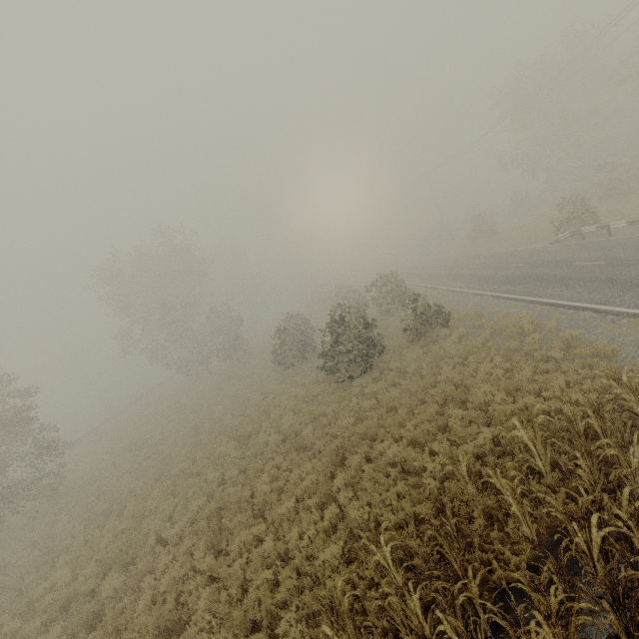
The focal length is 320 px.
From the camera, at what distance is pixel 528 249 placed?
81.6ft

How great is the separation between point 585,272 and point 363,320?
10.8 meters

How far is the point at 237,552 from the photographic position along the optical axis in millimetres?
8961

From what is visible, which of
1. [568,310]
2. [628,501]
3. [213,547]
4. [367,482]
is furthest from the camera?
[568,310]

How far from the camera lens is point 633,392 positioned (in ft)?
20.4

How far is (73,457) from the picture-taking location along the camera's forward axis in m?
32.5

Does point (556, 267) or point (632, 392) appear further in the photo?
point (556, 267)

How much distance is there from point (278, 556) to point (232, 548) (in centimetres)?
145

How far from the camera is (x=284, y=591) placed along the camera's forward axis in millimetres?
7188

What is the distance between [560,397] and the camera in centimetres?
879

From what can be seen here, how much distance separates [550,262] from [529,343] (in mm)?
10507

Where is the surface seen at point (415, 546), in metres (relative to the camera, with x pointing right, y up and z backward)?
(1.89, -4.47, -6.28)

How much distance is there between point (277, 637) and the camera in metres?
6.60

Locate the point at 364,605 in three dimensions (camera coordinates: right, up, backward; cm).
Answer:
(86, -543, -607)

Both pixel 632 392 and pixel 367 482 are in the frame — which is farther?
pixel 367 482

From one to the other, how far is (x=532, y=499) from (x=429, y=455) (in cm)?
301

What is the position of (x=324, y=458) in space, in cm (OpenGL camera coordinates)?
(19, -481, -1104)

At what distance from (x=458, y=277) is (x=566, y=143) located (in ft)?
65.8

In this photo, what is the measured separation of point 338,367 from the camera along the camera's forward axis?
61.1 ft

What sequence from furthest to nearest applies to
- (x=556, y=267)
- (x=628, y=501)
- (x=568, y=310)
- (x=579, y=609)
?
(x=556, y=267) → (x=568, y=310) → (x=628, y=501) → (x=579, y=609)

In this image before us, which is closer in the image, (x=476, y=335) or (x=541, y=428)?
(x=541, y=428)
